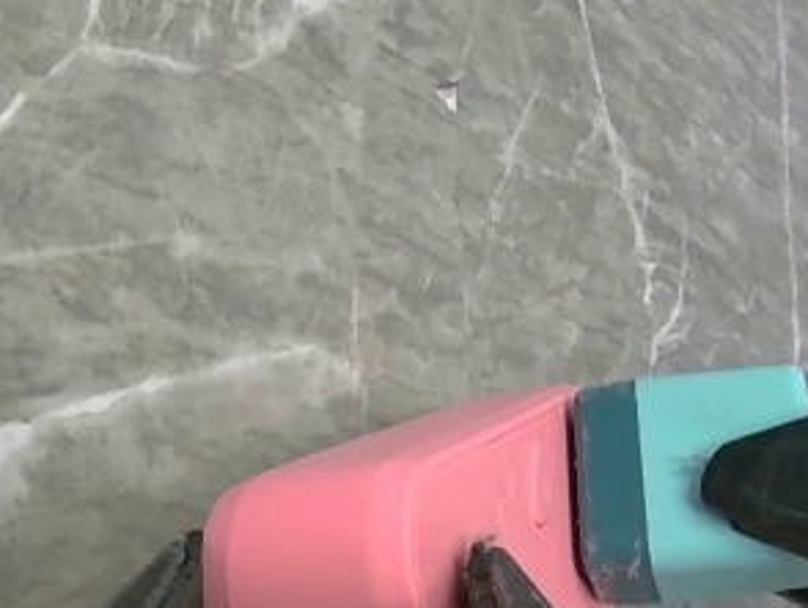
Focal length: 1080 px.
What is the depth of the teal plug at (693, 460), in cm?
20.8
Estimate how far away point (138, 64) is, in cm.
22.8
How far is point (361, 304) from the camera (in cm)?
25.3
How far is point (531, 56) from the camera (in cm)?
35.3
